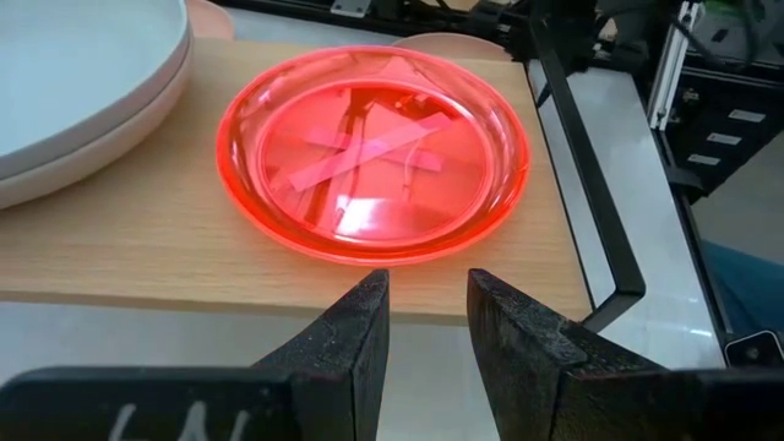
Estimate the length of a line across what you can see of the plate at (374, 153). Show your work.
Real size ≈ 15.0 cm
Opposite edges: (217, 156), (528, 156)
Apparent size = 528 - 217 = 311 px
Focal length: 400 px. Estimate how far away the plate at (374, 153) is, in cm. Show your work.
Distance = focal length · real size / apparent size = 400 · 15.0 / 311 = 19.3 cm
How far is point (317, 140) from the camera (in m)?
0.216
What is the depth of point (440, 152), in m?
0.218
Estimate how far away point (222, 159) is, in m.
0.185
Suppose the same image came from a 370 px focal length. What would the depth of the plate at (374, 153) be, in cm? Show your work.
Distance = focal length · real size / apparent size = 370 · 15.0 / 311 = 17.8 cm
